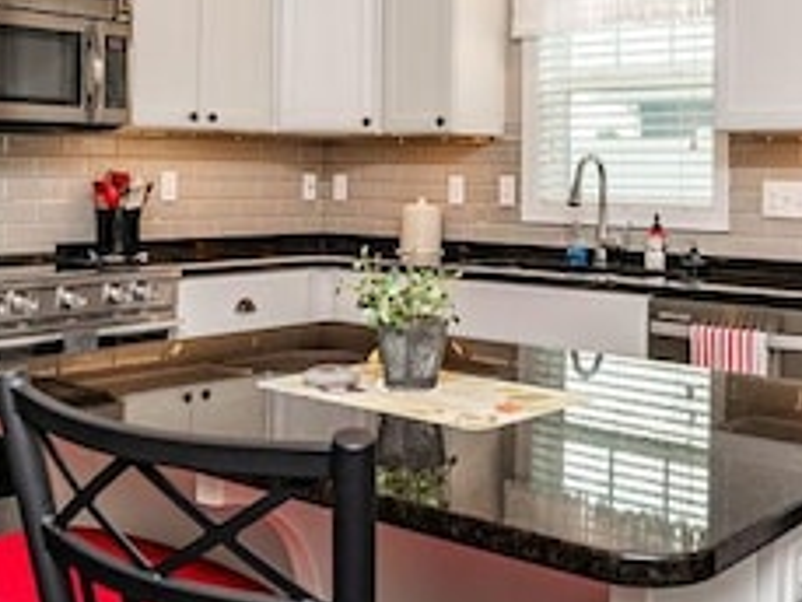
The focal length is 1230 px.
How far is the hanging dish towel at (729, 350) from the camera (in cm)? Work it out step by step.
Opposite edges: (688, 346), (769, 353)
True span ≈ 23.1 cm
Apparent span = sqrt((769 - 688)^2 + (353 - 346)^2) = 81 px
Distance from the camera = focal length * true span / apparent span = 1230 * 23.1 / 81 = 350.8 cm
